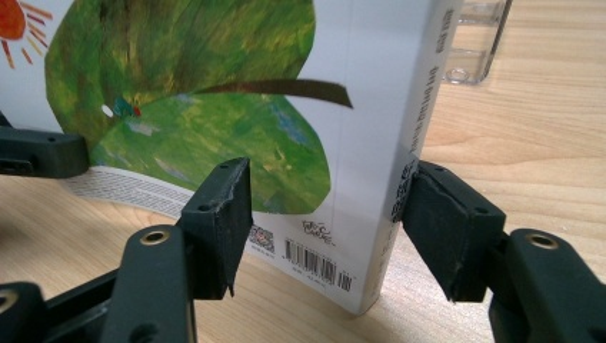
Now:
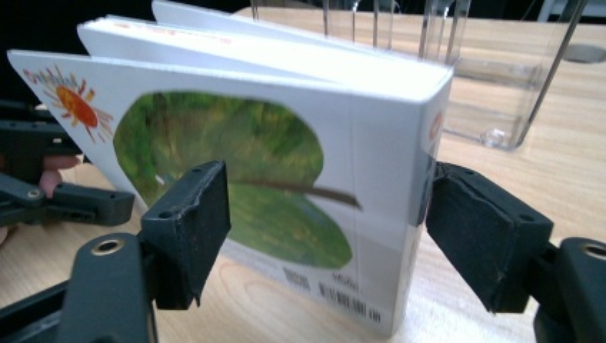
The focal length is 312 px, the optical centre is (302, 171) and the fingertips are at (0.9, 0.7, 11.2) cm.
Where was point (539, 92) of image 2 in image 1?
[497, 28]
